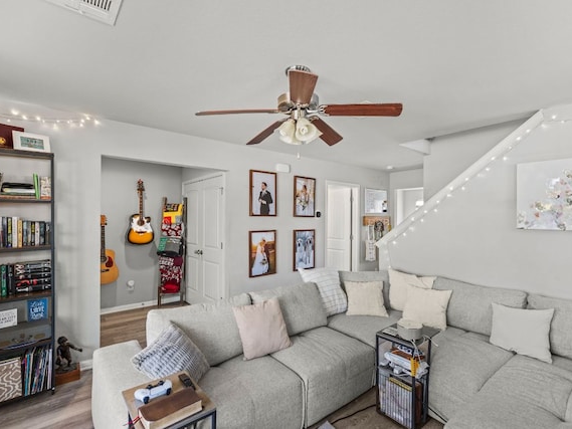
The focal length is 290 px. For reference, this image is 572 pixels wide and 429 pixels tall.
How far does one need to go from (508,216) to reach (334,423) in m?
2.45

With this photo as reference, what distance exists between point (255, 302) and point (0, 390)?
195 centimetres

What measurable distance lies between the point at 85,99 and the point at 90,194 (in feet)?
2.97

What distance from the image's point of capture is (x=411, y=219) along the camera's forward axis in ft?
11.4

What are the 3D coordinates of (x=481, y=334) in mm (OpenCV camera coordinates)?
(1708, 1047, 2491)

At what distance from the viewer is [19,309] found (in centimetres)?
255

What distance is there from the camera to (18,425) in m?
2.08

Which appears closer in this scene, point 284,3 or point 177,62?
point 284,3

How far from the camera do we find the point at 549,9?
130 cm

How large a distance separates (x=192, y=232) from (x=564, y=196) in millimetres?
4574

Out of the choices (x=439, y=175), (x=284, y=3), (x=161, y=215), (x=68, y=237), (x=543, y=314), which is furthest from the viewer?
(x=161, y=215)

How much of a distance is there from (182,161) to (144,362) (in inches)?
92.1

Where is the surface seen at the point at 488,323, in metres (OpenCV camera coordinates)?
(1.74, 0.94, 2.45)

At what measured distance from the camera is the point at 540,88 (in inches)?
83.1

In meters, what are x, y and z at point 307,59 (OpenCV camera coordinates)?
(0.13, -0.93, 1.74)

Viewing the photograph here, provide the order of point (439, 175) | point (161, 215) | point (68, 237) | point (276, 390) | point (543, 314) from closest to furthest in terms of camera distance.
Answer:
point (276, 390)
point (543, 314)
point (68, 237)
point (439, 175)
point (161, 215)

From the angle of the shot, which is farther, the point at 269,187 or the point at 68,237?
the point at 269,187

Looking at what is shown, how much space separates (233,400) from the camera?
1660mm

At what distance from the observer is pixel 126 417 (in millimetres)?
1435

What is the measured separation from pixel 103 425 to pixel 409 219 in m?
3.32

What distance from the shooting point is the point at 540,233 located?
2567mm

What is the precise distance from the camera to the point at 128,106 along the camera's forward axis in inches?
103

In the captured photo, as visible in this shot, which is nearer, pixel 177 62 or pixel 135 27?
pixel 135 27
